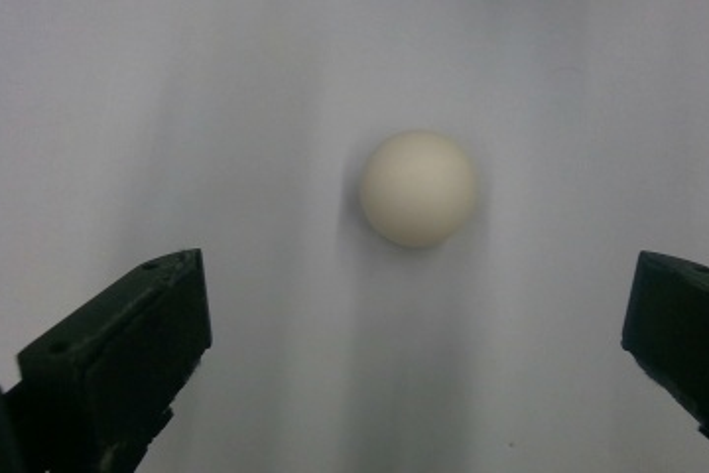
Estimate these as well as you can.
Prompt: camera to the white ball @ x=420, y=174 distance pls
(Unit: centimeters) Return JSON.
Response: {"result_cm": 13.5}

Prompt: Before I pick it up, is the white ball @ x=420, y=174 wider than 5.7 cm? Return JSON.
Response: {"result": false}

